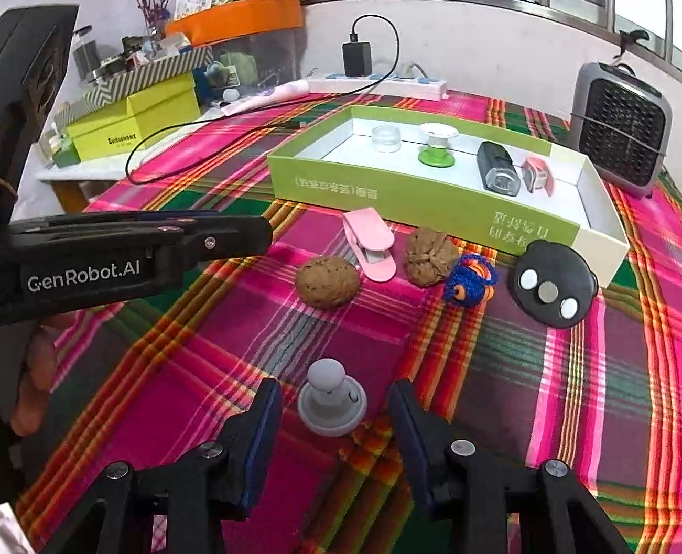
In the actual world, pixel (229, 271) is how far from pixel (505, 251)? Measure in mm. Spell it out.
one hundred sixty-four millimetres

In the actual world, pixel (331, 259) is how far from pixel (153, 500)? Measure in mm. Spell it out.
one hundred twenty-one millimetres

In the actual world, pixel (493, 202) is how far from pixel (511, 107)? Measure in mm. Spell it out.
four hundred forty millimetres

